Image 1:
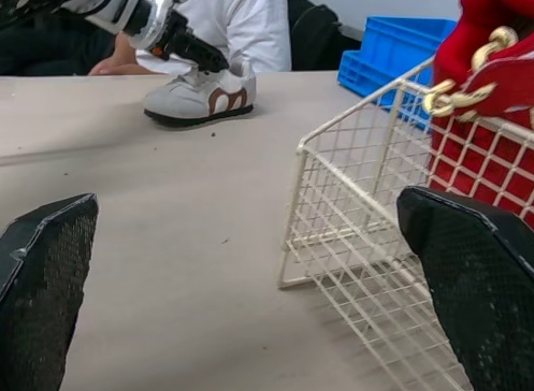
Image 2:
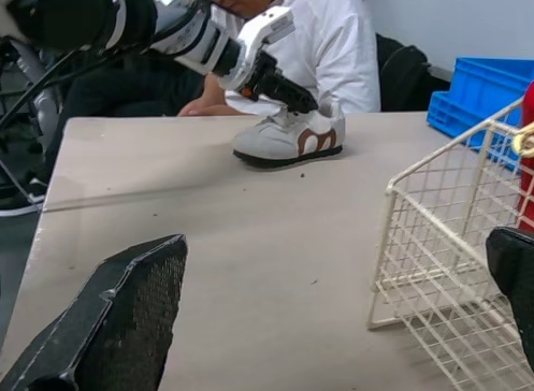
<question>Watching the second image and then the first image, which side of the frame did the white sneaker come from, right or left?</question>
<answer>Right</answer>
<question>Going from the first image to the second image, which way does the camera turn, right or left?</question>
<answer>Left</answer>
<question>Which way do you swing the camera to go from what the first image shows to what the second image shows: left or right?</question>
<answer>Left</answer>
